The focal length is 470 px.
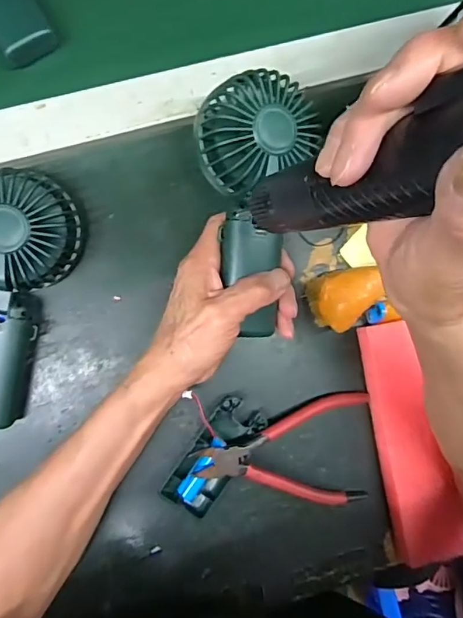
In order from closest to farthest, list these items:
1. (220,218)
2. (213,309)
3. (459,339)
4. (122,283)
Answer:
(459,339) < (213,309) < (220,218) < (122,283)

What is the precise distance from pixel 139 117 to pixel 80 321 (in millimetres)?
168

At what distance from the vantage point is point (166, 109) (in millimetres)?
368

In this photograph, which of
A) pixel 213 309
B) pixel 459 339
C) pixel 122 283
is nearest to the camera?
pixel 459 339

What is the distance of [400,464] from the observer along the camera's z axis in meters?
0.370

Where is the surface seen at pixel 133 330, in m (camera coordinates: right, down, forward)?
(-0.078, 0.017, 0.370)

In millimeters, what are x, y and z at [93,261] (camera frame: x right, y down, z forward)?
(-110, -38, 370)

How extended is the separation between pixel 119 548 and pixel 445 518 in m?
0.255

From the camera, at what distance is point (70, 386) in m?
0.367

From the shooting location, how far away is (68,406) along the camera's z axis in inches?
14.44

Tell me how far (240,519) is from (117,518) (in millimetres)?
98

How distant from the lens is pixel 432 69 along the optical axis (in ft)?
0.478

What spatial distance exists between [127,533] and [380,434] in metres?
0.216

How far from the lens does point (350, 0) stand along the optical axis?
709mm

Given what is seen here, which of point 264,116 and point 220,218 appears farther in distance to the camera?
point 220,218

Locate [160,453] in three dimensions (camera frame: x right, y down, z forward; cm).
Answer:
(-5.8, 11.6, 37.8)

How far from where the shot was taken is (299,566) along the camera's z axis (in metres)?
0.390

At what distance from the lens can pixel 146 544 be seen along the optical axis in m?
0.372

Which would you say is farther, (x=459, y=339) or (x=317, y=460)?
(x=317, y=460)

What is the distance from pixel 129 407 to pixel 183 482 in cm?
8.8

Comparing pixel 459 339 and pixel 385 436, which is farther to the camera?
pixel 385 436

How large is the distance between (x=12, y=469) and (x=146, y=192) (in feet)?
0.783

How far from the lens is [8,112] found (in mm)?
349
